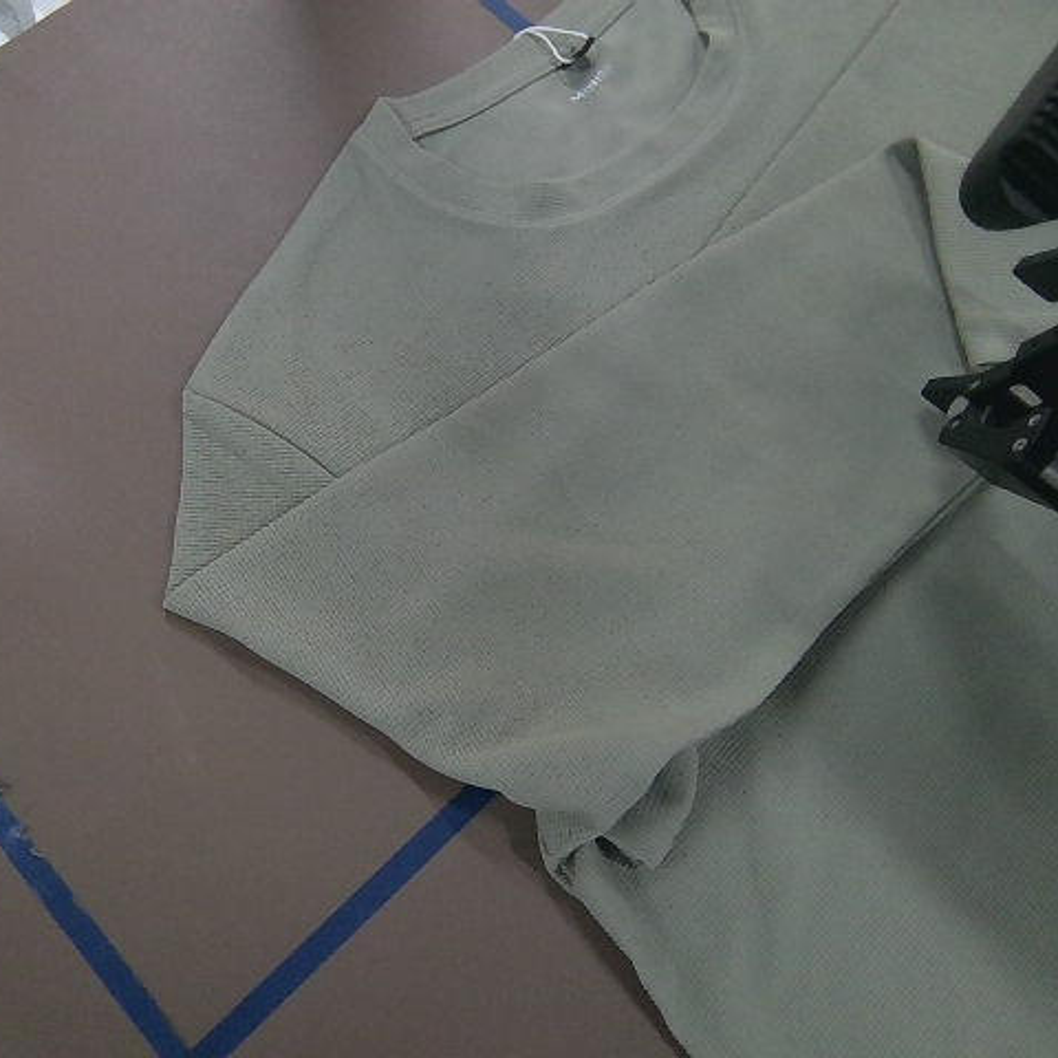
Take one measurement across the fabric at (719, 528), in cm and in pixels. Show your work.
Physical size ≈ 34.5 cm
Edges: (176, 532), (1043, 526)
Size in pixels = √((1043 - 176)² + (532 - 526)²) = 867 px
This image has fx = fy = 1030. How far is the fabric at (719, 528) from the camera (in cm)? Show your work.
Depth = focal length × physical size / size in pixels = 1030 × 34.5 / 867 = 41.0 cm
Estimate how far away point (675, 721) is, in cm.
38.3
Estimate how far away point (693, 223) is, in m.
0.455
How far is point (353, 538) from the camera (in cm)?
40.4
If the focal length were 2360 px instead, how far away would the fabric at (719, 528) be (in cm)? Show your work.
Depth = focal length × physical size / size in pixels = 2360 × 34.5 / 867 = 93.9 cm
